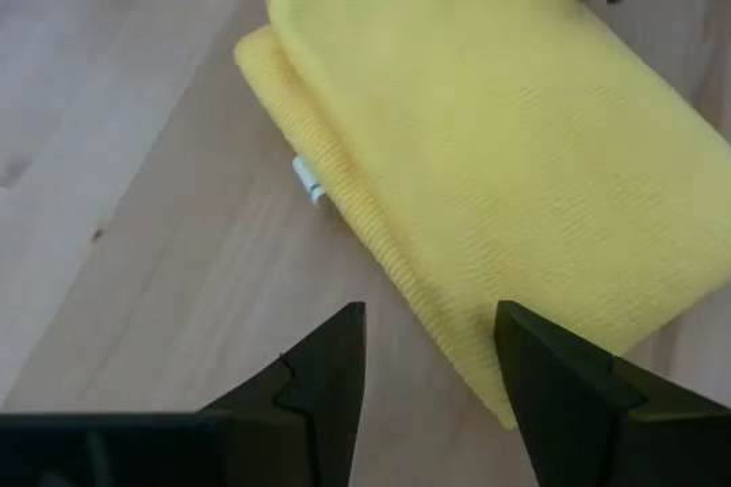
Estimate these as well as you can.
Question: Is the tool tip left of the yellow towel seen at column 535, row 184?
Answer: yes

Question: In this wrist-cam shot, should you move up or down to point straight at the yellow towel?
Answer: up

